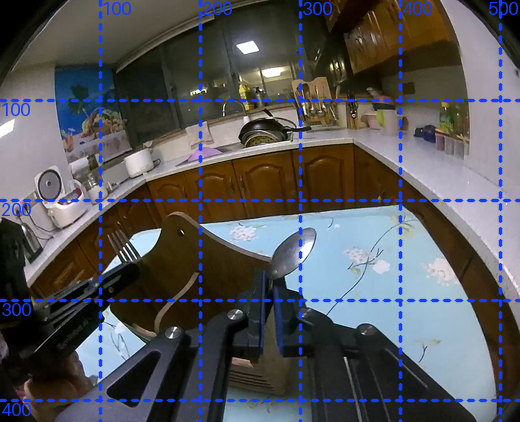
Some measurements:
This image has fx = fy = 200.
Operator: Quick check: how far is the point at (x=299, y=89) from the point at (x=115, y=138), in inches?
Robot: About 74.5 inches.
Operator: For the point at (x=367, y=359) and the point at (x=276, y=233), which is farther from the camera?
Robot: The point at (x=276, y=233).
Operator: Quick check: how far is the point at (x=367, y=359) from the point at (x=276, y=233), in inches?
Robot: About 14.3 inches.
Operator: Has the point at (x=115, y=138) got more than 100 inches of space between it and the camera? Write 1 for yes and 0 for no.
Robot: 0
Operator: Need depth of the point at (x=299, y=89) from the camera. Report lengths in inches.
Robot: About 46.1 inches.
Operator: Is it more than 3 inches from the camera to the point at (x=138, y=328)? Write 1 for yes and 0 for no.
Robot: 1
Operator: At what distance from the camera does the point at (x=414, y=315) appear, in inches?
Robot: About 7.3 inches.
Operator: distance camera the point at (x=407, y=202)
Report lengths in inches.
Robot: About 18.8 inches.
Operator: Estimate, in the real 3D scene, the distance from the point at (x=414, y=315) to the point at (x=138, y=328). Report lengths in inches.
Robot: About 12.3 inches.
